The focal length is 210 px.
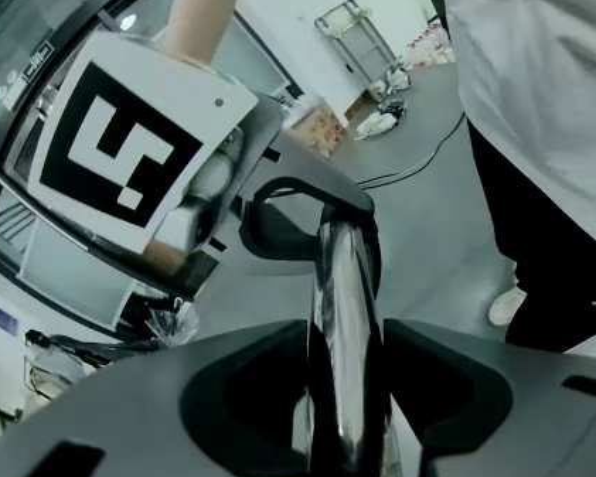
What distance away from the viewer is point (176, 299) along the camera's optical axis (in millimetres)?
2526

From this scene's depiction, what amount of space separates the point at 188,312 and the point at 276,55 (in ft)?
9.734

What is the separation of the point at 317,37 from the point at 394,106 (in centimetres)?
108.2

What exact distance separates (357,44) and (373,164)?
4.711ft

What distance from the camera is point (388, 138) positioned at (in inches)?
60.98

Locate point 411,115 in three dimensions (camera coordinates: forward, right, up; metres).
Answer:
(1.485, 0.944, 1.067)

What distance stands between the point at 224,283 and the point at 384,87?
8.554 feet

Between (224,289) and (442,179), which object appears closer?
(442,179)

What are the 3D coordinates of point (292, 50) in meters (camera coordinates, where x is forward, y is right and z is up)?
(1.625, -0.140, 1.781)

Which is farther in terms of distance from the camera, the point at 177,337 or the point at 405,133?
the point at 177,337

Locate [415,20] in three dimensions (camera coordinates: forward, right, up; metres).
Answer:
(1.634, 1.352, 2.796)

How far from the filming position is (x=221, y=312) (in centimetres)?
198.3

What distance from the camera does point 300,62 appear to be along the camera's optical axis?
1704mm

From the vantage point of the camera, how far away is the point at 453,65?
4.600 ft

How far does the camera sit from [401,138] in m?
1.446

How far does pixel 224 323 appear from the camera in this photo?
186.6 cm

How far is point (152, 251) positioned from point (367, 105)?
2.816 metres

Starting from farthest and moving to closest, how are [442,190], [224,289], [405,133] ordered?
[224,289], [405,133], [442,190]

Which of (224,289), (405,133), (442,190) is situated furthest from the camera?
(224,289)

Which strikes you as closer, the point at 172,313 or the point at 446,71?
the point at 446,71

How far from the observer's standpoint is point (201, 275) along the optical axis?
8.304 ft

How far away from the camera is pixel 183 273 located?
2.428 metres

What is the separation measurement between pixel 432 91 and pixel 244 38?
2056mm
